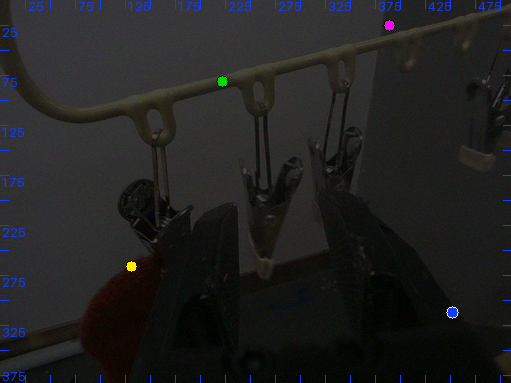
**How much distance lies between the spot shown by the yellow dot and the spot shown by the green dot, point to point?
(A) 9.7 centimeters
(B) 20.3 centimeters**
A

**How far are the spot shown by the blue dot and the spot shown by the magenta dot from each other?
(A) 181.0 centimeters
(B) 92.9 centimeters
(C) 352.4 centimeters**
B

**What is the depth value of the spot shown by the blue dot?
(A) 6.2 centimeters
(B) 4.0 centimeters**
A

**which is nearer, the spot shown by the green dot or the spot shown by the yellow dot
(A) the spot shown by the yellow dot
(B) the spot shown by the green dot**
A

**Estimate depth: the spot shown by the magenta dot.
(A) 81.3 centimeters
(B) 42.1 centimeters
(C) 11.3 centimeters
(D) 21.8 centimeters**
A

